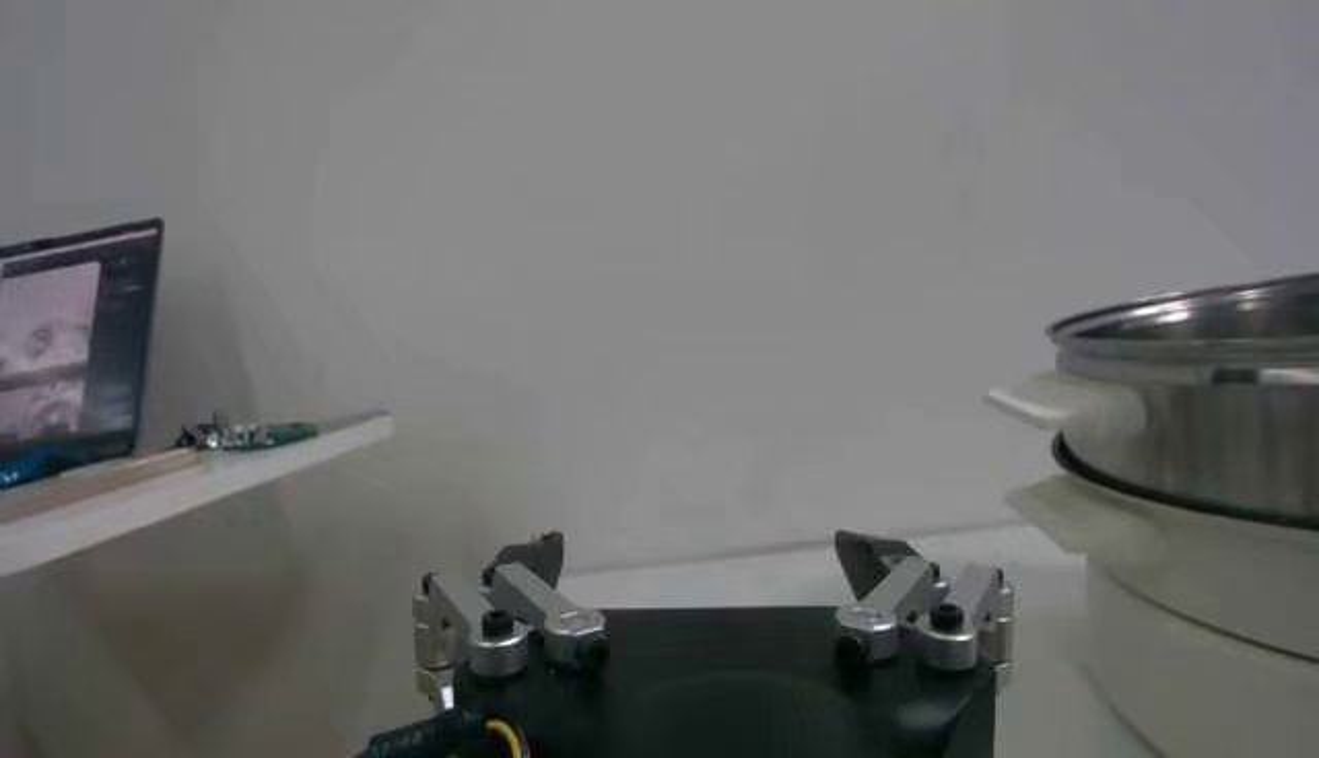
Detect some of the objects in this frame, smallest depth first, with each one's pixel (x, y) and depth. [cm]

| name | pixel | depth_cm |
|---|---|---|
| white steamer pot | [1254, 581] | 27.4 |
| laptop | [77, 309] | 68.7 |

